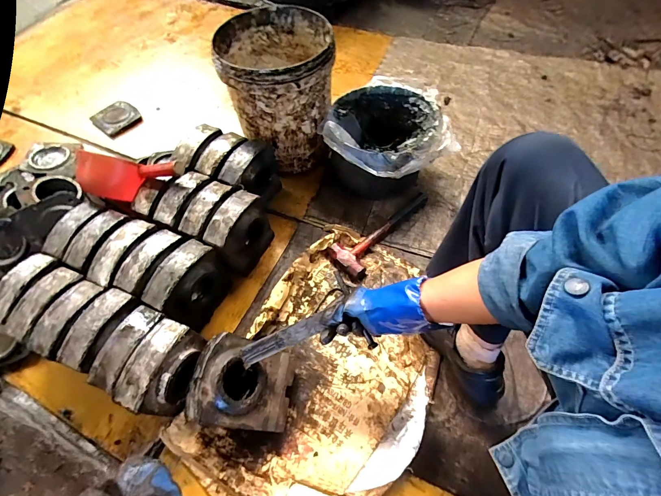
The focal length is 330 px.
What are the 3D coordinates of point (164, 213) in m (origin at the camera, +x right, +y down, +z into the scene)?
(-0.381, -0.079, 0.747)

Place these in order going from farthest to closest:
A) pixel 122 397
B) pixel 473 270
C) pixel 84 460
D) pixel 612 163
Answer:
1. pixel 612 163
2. pixel 84 460
3. pixel 122 397
4. pixel 473 270

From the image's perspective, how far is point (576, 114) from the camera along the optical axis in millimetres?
965

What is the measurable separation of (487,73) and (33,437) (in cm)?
150.2

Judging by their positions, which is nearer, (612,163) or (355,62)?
(612,163)

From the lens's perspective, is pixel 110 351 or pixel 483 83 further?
pixel 483 83

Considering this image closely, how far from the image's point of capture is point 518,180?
1.315 feet

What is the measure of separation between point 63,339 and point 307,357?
466 millimetres

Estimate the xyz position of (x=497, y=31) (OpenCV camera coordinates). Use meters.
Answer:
(0.571, -0.740, 1.114)

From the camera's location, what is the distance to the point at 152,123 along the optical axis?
1.132 m

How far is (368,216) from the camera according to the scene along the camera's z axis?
0.908m

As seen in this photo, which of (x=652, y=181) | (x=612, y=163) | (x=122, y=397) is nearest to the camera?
(x=652, y=181)

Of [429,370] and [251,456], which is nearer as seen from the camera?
[251,456]

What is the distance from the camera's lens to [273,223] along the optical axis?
0.913 m

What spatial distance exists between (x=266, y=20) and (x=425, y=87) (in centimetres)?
45.8

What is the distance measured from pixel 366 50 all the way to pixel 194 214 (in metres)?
0.888

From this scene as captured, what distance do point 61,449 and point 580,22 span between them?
5.993ft

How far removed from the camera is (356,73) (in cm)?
115.8

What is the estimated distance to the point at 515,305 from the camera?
0.349 m

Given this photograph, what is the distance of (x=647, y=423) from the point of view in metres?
0.187

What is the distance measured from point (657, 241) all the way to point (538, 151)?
8.42 inches

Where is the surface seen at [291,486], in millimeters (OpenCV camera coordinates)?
(-73, 441, 603)

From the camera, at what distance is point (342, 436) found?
64.2 centimetres
